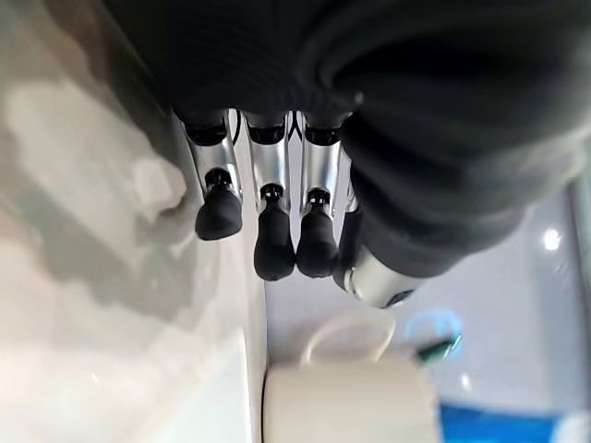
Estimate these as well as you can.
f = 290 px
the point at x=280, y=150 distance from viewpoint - 12 cm
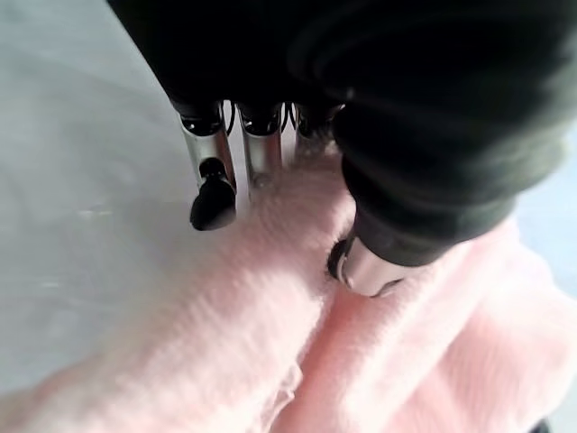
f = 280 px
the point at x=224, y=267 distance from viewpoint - 13 cm
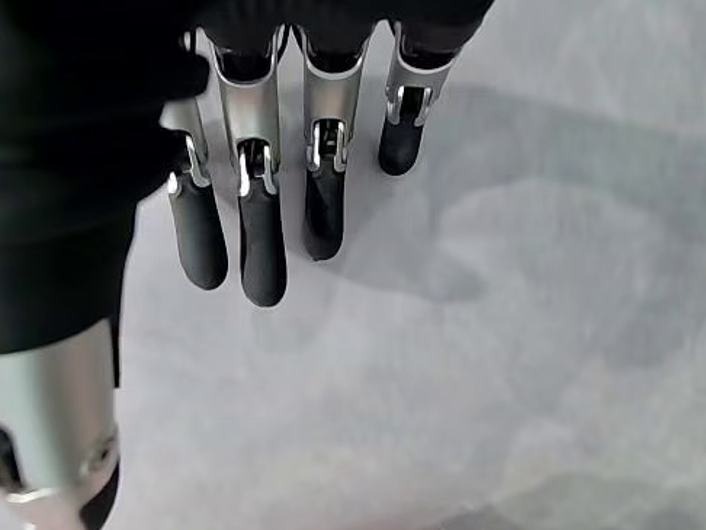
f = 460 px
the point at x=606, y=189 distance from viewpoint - 20 cm
